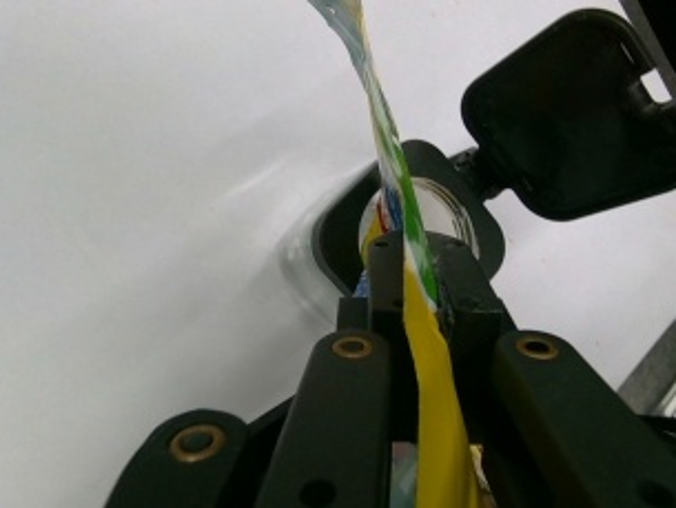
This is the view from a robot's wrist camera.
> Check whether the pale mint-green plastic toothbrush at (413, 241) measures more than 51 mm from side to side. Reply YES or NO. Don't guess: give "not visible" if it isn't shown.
not visible
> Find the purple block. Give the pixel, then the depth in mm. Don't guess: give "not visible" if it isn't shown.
not visible
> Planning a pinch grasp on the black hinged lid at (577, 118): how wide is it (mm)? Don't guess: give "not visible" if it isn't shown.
80
